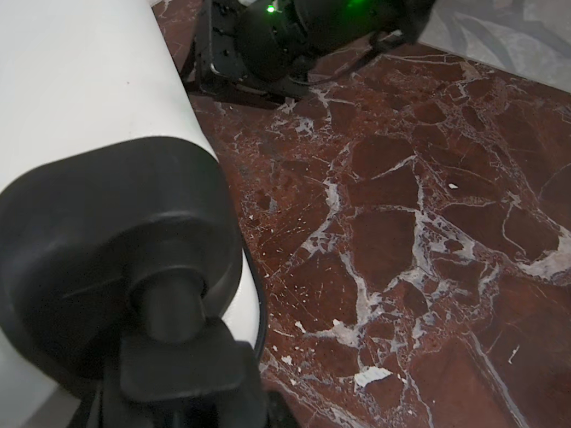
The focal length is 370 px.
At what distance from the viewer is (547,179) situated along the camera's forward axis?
436mm

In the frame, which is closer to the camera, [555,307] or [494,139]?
[555,307]

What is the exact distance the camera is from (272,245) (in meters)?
0.36

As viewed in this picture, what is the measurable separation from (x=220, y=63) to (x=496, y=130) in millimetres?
336

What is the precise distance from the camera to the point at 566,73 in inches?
22.67

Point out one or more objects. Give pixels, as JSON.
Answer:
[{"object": "corner wheel", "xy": [176, 364]}]

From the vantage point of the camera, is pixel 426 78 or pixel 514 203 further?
pixel 426 78

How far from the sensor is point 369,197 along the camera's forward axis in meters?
0.41

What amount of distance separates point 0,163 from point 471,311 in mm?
352

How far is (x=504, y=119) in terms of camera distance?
481mm

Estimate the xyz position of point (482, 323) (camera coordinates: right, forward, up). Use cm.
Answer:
(14.6, 34.3, -8.0)

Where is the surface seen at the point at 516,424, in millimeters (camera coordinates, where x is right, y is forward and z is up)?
(149, 306, -134)

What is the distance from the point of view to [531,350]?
1.106 ft

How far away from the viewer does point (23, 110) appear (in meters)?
0.12

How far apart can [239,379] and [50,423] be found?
0.211 feet

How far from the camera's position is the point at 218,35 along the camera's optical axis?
26.8cm

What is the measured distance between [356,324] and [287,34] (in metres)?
0.22

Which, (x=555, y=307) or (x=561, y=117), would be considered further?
(x=561, y=117)
